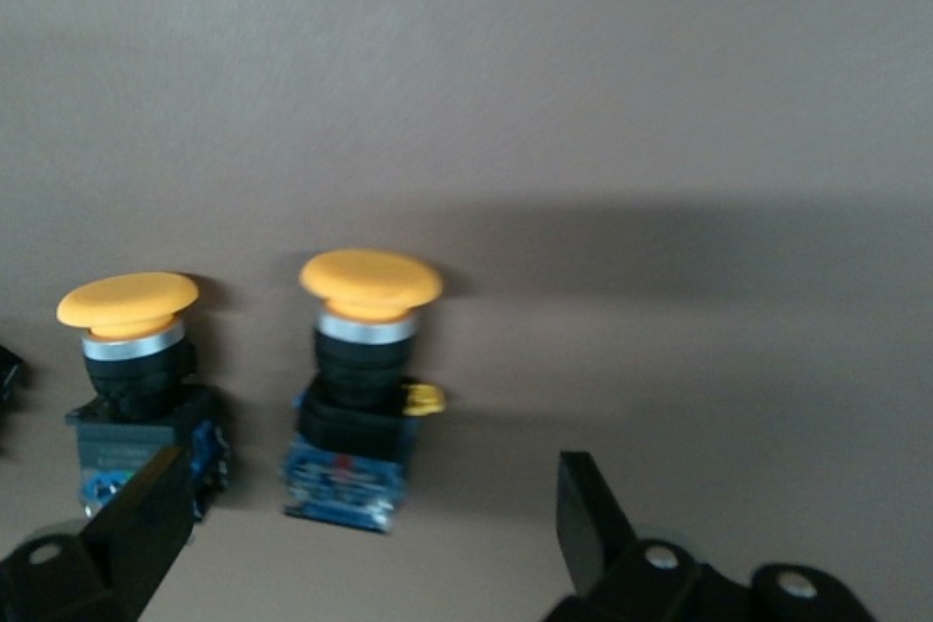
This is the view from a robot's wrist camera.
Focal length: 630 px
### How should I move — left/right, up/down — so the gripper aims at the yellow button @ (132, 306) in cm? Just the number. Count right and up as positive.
[-7.2, 3.8]

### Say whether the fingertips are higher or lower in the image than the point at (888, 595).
higher

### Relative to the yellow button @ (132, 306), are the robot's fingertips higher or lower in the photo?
lower

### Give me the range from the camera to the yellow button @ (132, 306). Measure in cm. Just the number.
17.9

